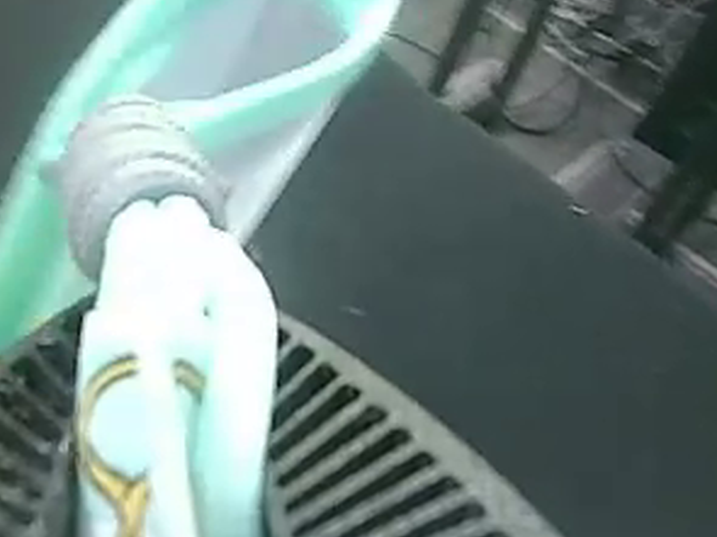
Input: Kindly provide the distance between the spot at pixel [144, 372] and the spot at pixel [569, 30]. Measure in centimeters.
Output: 205.7 cm
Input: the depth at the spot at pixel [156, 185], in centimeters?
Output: 11.0 cm
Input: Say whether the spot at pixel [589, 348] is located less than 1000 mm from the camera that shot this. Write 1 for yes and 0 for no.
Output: 1
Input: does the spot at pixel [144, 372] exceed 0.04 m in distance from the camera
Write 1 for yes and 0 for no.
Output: 1
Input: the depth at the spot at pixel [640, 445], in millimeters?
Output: 475 mm
